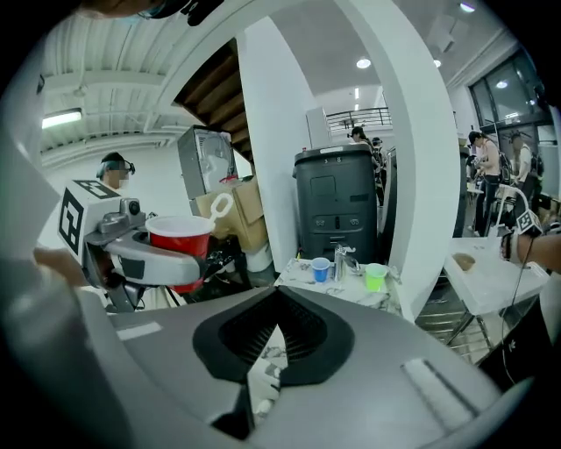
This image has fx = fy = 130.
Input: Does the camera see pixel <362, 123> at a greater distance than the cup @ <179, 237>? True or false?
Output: True.
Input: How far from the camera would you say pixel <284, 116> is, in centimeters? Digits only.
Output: 110.5
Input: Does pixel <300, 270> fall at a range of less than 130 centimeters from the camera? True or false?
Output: True.
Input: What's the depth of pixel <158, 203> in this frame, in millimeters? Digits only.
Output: 2244
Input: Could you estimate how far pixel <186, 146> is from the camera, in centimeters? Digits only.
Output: 129.3
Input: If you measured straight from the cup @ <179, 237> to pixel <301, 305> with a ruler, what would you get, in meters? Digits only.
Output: 0.110
